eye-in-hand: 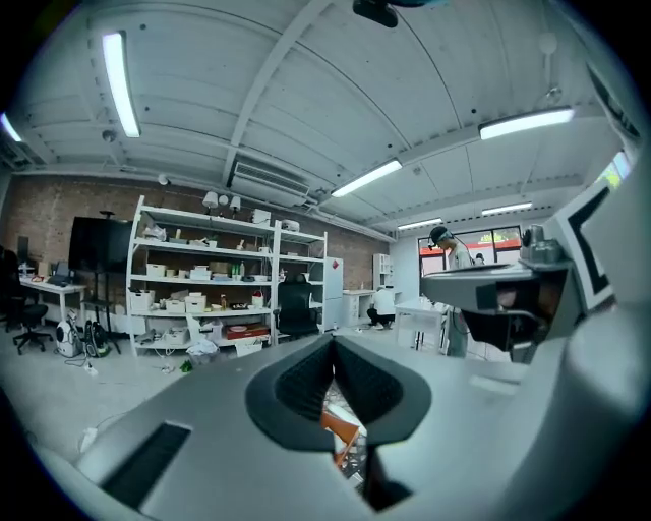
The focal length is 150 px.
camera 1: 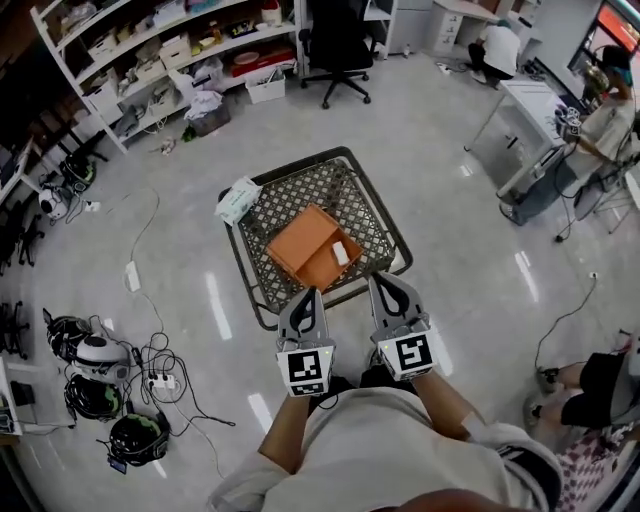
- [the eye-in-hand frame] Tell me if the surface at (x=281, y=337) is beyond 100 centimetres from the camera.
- yes
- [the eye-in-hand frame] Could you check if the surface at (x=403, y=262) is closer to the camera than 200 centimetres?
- no
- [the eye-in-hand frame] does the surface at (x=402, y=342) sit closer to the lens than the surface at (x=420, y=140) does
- no
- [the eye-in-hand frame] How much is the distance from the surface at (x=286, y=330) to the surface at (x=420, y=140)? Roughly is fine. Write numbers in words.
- three hundred five centimetres
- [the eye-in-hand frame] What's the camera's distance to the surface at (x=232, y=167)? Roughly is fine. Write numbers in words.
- two hundred four centimetres
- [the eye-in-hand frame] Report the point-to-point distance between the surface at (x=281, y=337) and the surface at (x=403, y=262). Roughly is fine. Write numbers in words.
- four hundred eighty-four centimetres
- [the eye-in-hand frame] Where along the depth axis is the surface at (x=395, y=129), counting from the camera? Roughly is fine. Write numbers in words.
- one hundred forty-four centimetres
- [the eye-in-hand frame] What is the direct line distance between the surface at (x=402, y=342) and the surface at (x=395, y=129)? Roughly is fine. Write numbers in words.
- three hundred eighteen centimetres
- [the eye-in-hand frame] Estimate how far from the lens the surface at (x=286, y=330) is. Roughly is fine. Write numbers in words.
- one hundred eighty-one centimetres
